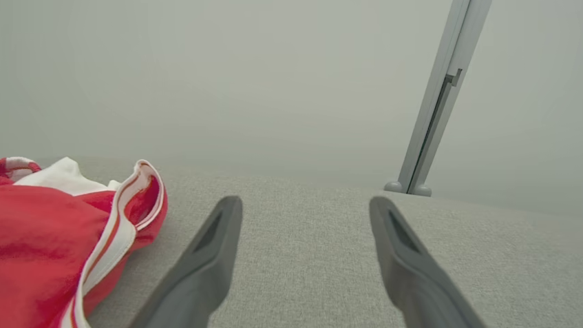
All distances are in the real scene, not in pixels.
The segment joining the spot at (440, 303) and the spot at (260, 124) has a length of 686 mm.
The segment joining the spot at (496, 260) and the spot at (381, 76) has a length of 432 mm.
The segment joining the spot at (294, 114) and the spot at (279, 215) has a length of 380 mm.
Looking through the camera, the spot at (260, 124) is about 734 mm away.
